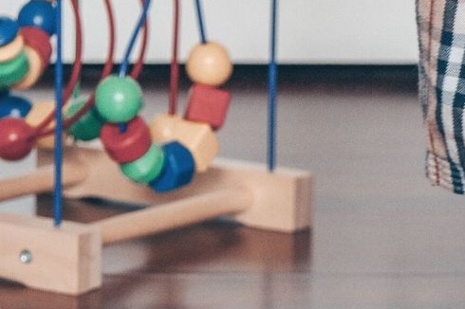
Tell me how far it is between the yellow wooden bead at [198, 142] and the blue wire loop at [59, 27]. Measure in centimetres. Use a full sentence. The distance separating the yellow wooden bead at [198, 142] and the blue wire loop at [59, 27] is roughly 15.8 centimetres.
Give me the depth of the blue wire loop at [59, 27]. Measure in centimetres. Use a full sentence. In camera coordinates, the blue wire loop at [59, 27] has a depth of 148.2 centimetres.
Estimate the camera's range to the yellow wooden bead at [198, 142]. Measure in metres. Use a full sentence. The distance from the camera to the yellow wooden bead at [198, 142] is 1.596 metres.
